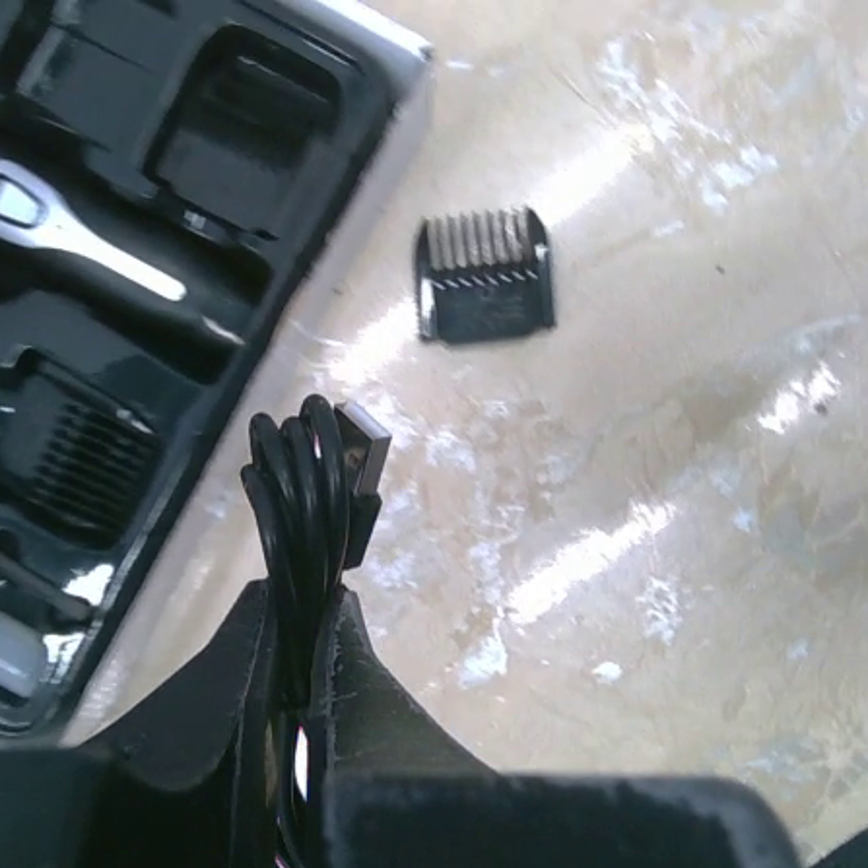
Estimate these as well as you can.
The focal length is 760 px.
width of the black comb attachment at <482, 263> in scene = 4.9 cm
